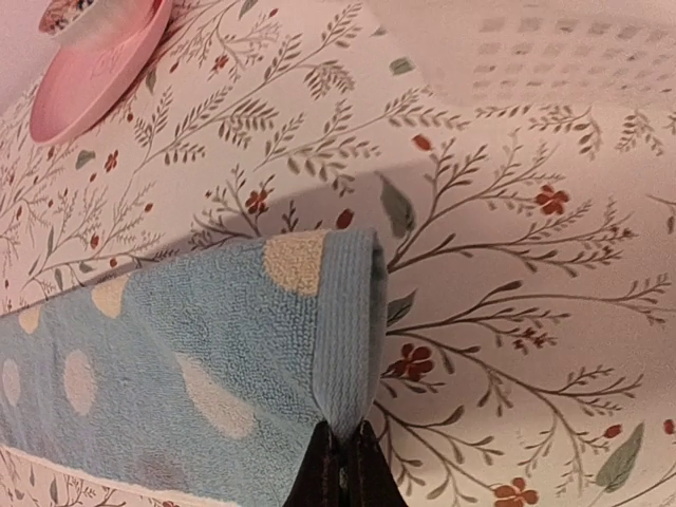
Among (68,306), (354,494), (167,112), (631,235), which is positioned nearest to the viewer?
(354,494)

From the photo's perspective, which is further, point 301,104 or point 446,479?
point 301,104

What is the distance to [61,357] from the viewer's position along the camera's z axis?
6.33 inches

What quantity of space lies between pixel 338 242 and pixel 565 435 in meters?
0.12

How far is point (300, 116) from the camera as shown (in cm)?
17.9

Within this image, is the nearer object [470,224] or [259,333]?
[259,333]

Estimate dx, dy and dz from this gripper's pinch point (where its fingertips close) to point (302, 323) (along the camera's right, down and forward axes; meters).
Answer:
(-0.012, -0.032, 0.006)

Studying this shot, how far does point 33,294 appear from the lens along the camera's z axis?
23.0 cm

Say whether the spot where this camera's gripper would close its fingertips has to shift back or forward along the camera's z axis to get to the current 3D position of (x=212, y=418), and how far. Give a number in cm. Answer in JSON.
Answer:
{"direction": "forward", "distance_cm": 1.8}

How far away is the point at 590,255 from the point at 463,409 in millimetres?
83

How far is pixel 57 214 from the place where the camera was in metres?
0.24

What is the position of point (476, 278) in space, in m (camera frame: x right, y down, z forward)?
(0.055, 0.011, 0.138)

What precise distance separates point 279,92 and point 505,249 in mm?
144

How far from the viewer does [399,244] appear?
0.493 feet

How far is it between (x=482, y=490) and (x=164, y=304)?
0.485 feet

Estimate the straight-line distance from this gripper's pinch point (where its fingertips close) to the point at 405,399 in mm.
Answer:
50

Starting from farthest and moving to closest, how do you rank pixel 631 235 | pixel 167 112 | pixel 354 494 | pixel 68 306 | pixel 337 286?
1. pixel 167 112
2. pixel 68 306
3. pixel 631 235
4. pixel 337 286
5. pixel 354 494

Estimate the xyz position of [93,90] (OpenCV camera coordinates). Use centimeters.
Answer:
(-22.6, -14.7, 25.4)

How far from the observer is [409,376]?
0.14 meters

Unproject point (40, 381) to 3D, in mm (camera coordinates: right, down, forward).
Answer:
(-199, 87, 171)

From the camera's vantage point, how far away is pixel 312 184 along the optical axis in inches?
6.63

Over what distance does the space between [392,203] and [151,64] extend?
0.23 m

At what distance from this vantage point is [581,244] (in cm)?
12.7

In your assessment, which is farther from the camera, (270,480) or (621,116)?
(621,116)

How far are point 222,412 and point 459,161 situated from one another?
138 mm

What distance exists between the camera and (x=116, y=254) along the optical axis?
0.20m

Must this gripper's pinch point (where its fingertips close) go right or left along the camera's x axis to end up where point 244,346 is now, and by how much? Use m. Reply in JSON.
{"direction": "left", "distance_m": 0.031}
